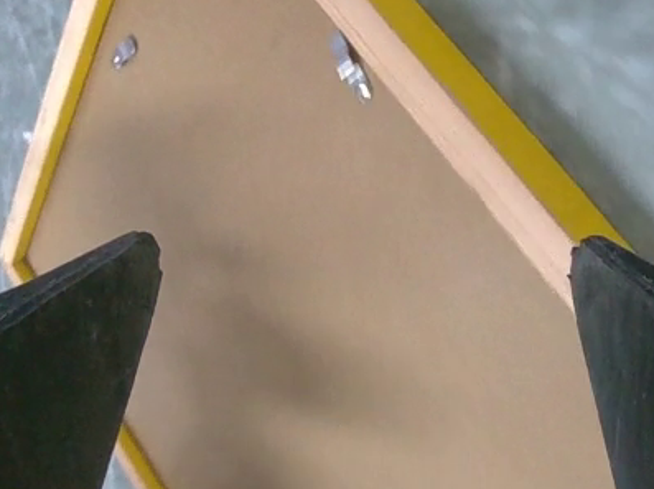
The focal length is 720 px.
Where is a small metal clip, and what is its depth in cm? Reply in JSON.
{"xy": [346, 66], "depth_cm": 24.1}
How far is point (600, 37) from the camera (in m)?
0.19
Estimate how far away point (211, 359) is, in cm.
35.3
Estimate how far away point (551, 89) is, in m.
0.20
